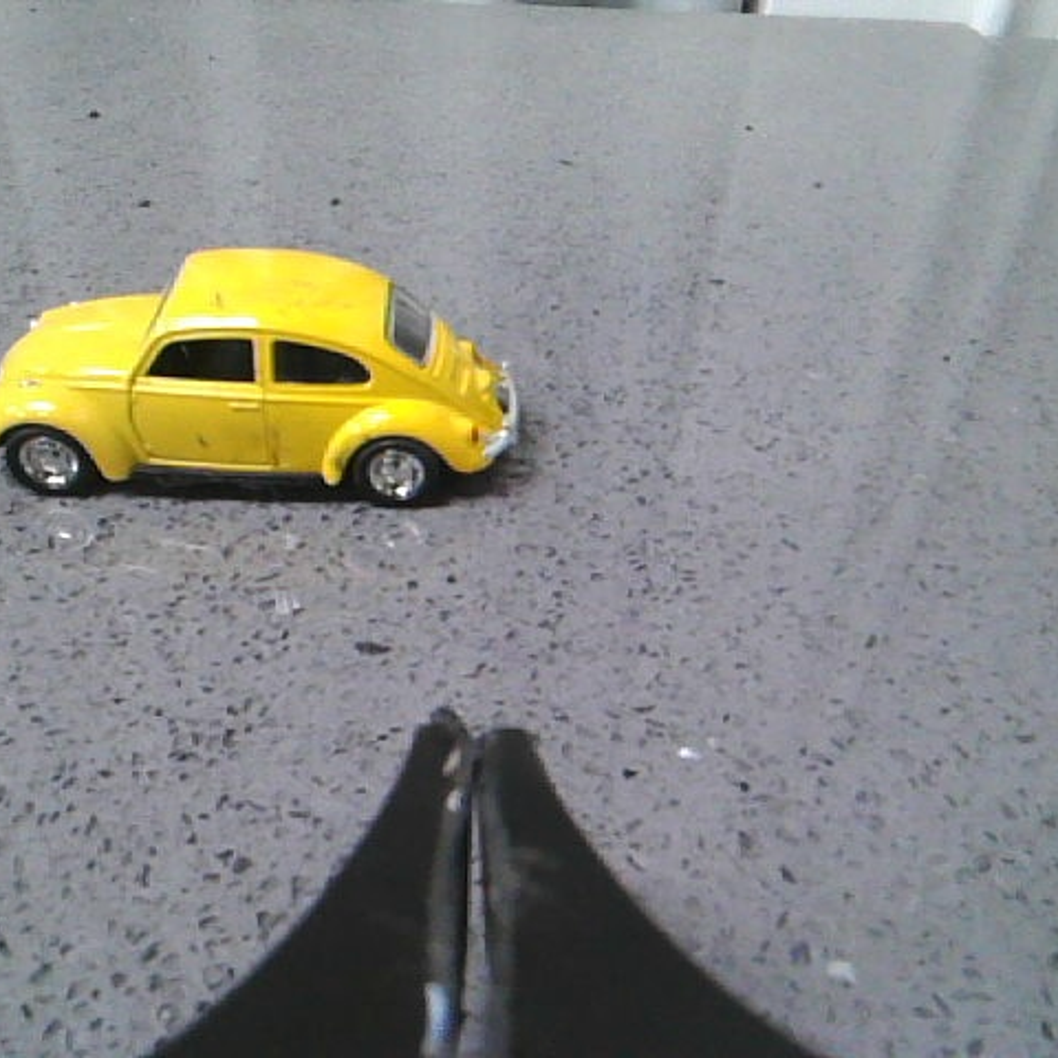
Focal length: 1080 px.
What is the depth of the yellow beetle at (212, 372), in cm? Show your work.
Actual size ≈ 10.6 cm
Opposite edges: (1, 367), (513, 381)
Apparent size = sqrt((513 - 1)^2 + (381 - 367)^2) = 512 px
Depth = focal length * actual size / apparent size = 1080 * 10.6 / 512 = 22.4 cm
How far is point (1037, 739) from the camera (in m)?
0.181
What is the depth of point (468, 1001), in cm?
9.6
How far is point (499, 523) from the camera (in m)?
0.222
